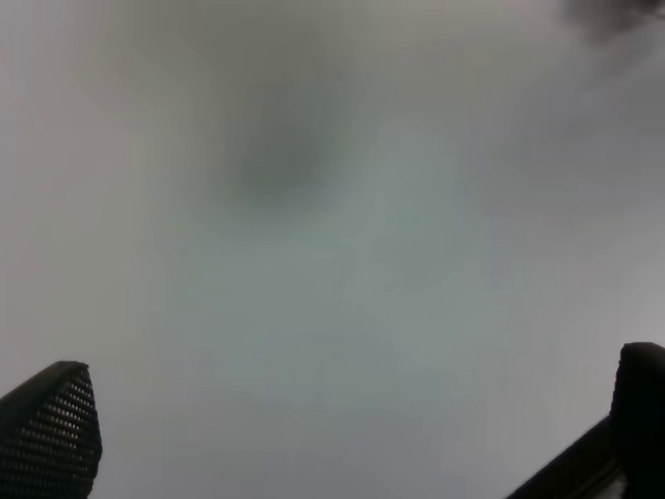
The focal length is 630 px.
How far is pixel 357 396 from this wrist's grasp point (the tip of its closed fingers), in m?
0.23

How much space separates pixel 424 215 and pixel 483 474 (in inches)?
5.77

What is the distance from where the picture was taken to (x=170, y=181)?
0.39 metres

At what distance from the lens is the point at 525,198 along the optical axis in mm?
380

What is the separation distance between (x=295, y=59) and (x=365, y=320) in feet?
0.60

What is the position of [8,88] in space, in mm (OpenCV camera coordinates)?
(-215, -106, 420)

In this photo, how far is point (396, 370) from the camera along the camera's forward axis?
1.134 ft

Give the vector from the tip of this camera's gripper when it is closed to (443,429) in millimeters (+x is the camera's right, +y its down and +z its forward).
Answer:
(53, 66, 214)

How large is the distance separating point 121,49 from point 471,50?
23.3 cm

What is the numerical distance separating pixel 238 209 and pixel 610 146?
23.0cm

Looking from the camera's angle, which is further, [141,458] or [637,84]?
[637,84]

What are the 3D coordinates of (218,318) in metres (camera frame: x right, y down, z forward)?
(-0.066, 0.039, 0.360)

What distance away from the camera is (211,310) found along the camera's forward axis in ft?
1.19

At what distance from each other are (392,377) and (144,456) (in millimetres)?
137

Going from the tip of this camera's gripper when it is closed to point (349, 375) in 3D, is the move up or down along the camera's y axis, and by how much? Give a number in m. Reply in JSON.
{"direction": "down", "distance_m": 0.040}

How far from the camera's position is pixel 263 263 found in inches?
14.60

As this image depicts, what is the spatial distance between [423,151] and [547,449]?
184mm

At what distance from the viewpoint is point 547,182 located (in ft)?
1.26

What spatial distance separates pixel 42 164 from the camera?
400 millimetres

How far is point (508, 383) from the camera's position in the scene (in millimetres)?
342

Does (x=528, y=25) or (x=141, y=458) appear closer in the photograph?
(x=141, y=458)

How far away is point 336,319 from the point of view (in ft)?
1.17

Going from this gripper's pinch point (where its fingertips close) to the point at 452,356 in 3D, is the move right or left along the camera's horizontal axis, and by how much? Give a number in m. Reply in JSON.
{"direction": "right", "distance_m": 0.060}

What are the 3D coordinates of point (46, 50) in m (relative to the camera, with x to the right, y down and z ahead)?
(-0.194, -0.135, 0.430)
